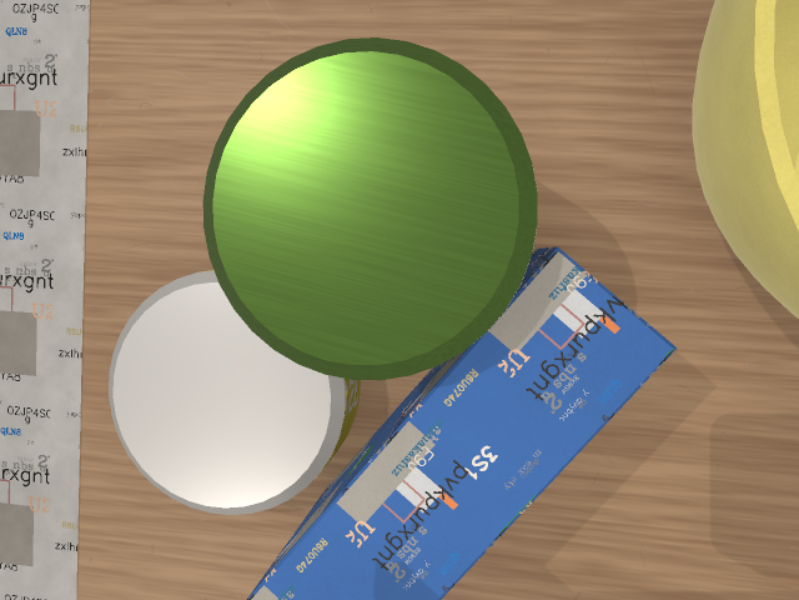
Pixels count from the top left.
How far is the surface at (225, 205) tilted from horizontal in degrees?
0°
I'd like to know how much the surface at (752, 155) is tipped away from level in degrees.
88°
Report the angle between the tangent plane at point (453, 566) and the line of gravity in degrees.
90°
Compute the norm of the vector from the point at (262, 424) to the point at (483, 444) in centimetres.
9 centimetres
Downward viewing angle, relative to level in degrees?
81°
